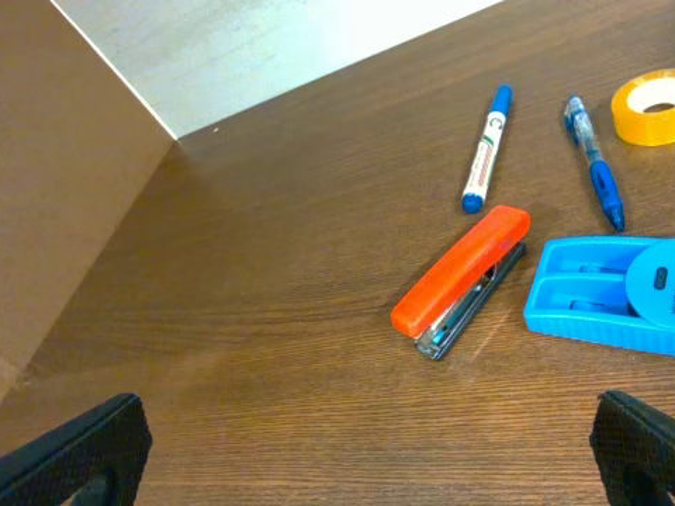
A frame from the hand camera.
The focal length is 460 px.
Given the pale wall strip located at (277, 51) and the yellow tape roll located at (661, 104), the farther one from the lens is the pale wall strip.
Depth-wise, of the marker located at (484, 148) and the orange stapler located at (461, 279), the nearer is the orange stapler.
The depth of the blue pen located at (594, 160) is 280mm.
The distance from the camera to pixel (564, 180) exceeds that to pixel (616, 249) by 76mm.
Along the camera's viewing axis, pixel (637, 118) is 275mm out.
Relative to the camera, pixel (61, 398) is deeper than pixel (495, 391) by 199mm.
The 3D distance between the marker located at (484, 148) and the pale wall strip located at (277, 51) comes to 388mm.
